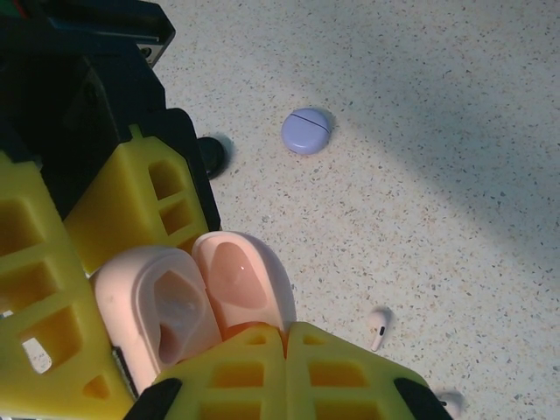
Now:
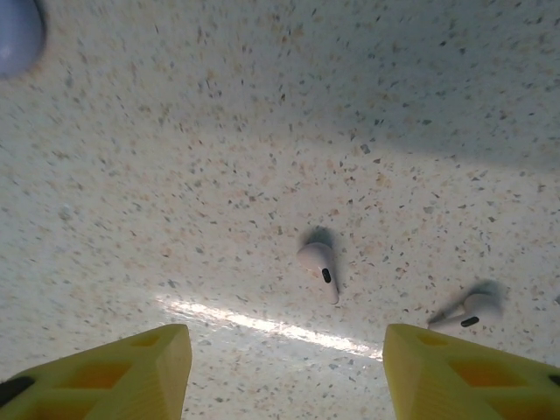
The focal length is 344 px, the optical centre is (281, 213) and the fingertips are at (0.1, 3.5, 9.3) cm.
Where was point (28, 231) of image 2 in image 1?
[240, 214]
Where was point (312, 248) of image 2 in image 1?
[381, 314]
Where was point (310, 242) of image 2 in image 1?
[380, 311]
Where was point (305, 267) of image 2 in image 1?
[369, 323]
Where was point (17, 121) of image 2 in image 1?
[278, 168]
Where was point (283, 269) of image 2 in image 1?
[356, 317]
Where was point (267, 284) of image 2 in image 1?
[343, 319]
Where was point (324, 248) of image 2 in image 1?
[387, 318]
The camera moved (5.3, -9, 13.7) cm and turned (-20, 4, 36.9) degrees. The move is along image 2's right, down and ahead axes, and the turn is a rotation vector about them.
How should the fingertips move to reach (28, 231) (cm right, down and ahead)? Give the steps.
Same point in image 1: (240, 214)
Lens distortion: small
With the camera's turn undone = (240, 214) rotated by (20, -4, -36.9) degrees = (185, 132)
Disparity in x = 185 - 28 = 157 px
Pixels from centre = 185 - 281 = -96 px
Depth = (focal length × move right - pixels from centre × move ahead) / disparity = (344 × 5.3 - (-96) × 13.7) / 157 = (1823.2 - (-1315.2)) / 157 = 3138.4 / 157 = 20.0 cm
Right of the camera ≈ -14.9 cm
Down from the camera ≈ 1.1 cm
Offset = (right, down, depth) - fingertips = (-14.9, 1.1, 20.0) - (0.1, 3.5, 9.3) = (-15.0, -2.4, 10.7) cm
Between the fingers? no
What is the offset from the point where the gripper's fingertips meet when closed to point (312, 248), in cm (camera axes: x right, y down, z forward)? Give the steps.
Same point in image 1: (381, 314)
Lens distortion: small
With the camera's turn undone = (381, 314) rotated by (20, -4, -36.9) degrees = (358, 128)
Disparity in y = 128 - 248 = -120 px
Pixels from centre = 128 - 213 = -85 px
Depth = (focal length × move down - pixels from centre × move ahead) / disparity = (344 × (-9) - (-85) × 13.7) / (-120) = (-3096 - (-1164.5)) / (-120) = -1931.5 / (-120) = 16.1 cm
Right of the camera = (x - centre x) × depth / focal length = (312 - 281) × 16.1 / 344 = 1.5 cm
Down from the camera = (y - centre y) × depth / focal length = (248 - 213) × 16.1 / 344 = 1.6 cm
Offset = (right, down, depth) - fingertips = (1.5, 1.6, 16.1) - (0.1, 3.5, 9.3) = (1.4, -1.9, 6.8) cm
Between the fingers? no
